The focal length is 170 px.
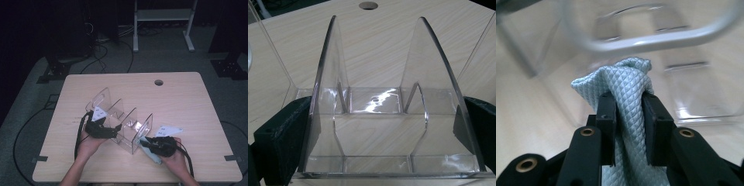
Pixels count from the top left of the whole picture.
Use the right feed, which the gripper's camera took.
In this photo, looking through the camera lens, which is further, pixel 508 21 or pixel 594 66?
pixel 508 21

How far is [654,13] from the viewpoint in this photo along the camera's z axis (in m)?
0.300

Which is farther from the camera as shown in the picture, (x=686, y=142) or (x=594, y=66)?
(x=594, y=66)

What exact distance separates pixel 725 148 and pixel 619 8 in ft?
0.972

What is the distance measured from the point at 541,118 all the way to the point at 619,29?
0.610ft

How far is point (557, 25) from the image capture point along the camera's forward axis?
0.318 metres

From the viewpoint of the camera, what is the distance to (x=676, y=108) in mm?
172

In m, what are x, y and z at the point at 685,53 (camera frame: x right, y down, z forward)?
(0.084, -0.051, 0.222)

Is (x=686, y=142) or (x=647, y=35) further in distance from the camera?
(x=647, y=35)

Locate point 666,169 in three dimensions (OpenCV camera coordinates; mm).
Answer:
(22, 36, 81)

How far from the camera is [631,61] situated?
115 mm

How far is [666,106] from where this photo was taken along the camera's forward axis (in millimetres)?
175

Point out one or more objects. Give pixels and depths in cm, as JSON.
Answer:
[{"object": "pale blue-green quilted cloth", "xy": [628, 96], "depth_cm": 8.9}]

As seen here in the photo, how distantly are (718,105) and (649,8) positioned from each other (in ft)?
0.745

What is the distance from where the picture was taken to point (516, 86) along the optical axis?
22.1 centimetres

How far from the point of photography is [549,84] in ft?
0.705

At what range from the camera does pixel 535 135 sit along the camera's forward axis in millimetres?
169

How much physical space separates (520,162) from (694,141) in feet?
0.202
